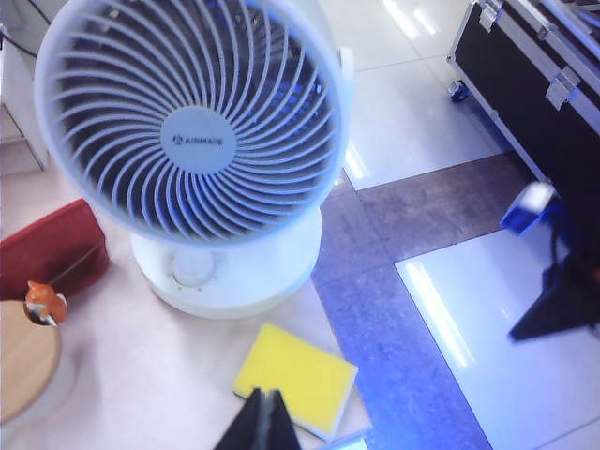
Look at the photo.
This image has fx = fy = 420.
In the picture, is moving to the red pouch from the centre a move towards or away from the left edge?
towards
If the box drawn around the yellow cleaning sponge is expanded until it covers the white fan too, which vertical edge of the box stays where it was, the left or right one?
right
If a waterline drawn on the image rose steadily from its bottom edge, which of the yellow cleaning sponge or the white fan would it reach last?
the white fan
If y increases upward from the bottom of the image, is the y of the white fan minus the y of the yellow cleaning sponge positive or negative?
positive
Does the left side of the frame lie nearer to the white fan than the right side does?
yes
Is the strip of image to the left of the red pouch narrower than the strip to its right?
yes
